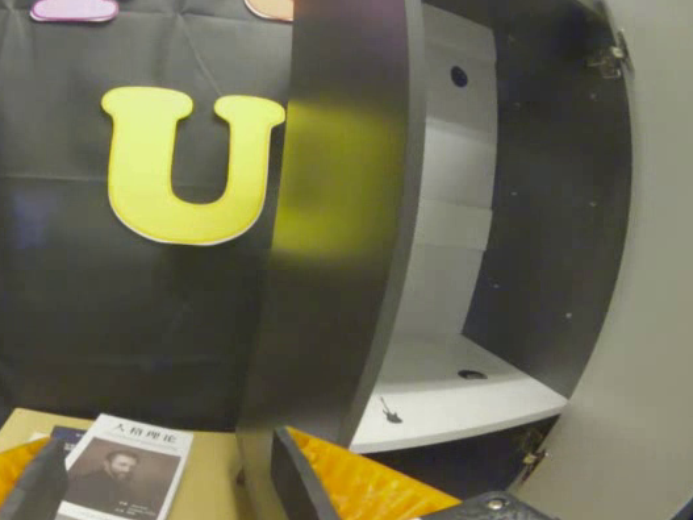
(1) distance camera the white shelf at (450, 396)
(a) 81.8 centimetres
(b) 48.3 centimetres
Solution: b
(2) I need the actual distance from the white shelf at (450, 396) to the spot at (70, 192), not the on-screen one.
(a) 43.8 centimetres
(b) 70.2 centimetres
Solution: b
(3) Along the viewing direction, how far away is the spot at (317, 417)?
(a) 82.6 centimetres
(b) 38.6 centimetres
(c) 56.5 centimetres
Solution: b
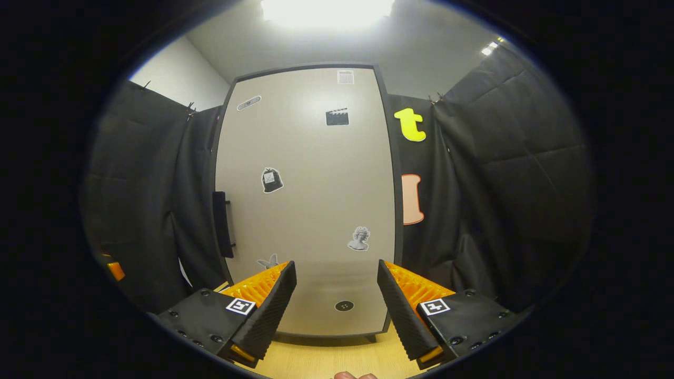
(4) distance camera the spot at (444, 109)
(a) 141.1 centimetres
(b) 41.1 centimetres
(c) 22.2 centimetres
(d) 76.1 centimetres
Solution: d
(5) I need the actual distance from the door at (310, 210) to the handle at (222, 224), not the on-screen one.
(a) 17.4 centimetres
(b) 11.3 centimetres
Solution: a
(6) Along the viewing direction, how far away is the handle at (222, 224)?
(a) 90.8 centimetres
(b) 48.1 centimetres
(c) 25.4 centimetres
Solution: c
